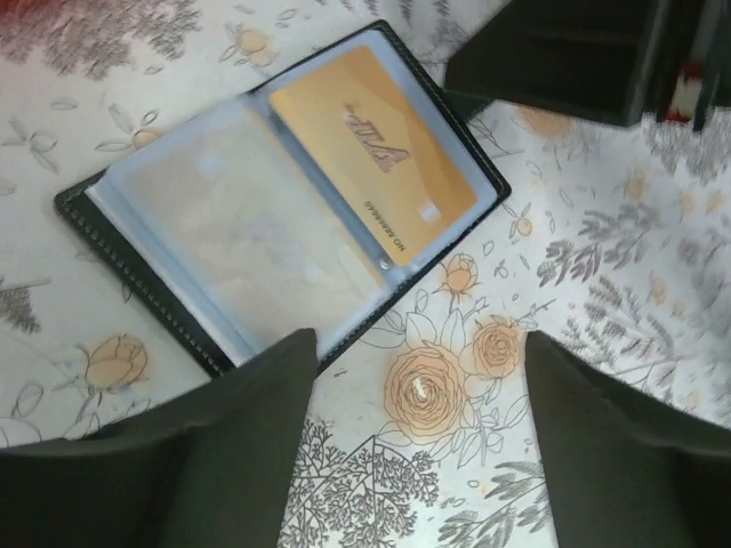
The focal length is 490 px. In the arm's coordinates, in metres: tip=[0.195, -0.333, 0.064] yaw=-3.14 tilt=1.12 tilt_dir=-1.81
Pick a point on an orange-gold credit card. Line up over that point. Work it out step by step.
Orange-gold credit card: pixel (343, 107)
Going straight down, the gripper lands at: (357, 349)
Error right in the image ≈ -0.014 m
Error up in the image ≈ 0.097 m
Image right, in the arm's axes = (cos(yaw), sin(yaw)) = (cos(-3.14), sin(-3.14)) = (-1.000, -0.002)
Image up, in the arm's axes = (-sin(yaw), cos(yaw)) = (0.002, -1.000)
Move = error right × image right + error up × image up = -0.014 × (-1.000, -0.002) + 0.097 × (0.002, -1.000) = (0.014, -0.097) m
Target = tip + move = (0.195, -0.333) + (0.014, -0.097) = (0.209, -0.430) m
Distance to move = √(0.014² + (-0.097)²) = 0.098 m
Lined up before moving (within 0.02 m)? 0.098 ≥ 0.02, so no
